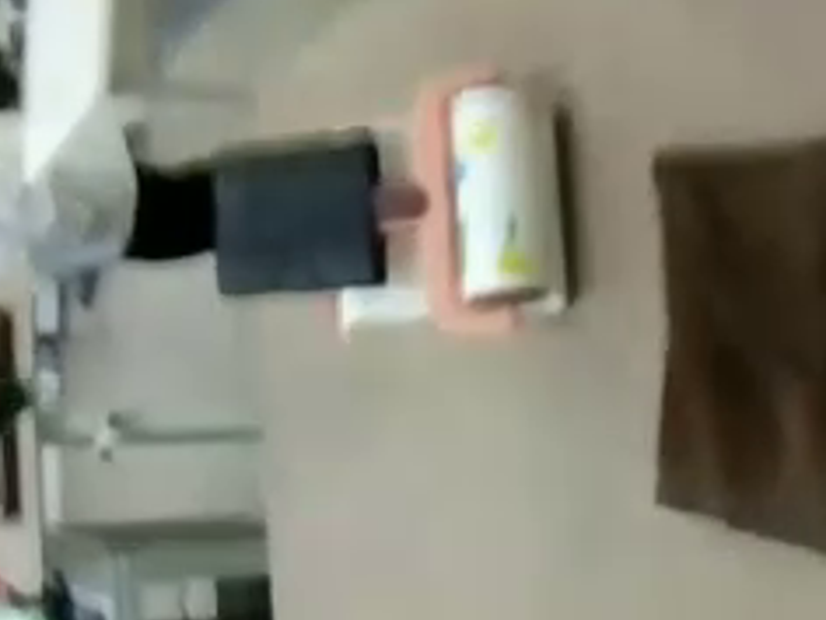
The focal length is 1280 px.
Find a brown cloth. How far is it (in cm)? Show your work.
Location: (803, 408)
Opposite edges: (798, 146), (803, 545)
Span in pixels = sqrt((803 - 798)**2 + (545 - 146)**2) = 399 px
Physical span ~ 15.5 cm
Depth = focal length * physical span / span in pixels = 1280 * 15.5 / 399 = 49.7 cm
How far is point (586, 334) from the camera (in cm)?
62.6
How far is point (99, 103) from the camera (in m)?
1.75
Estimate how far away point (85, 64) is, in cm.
176.8
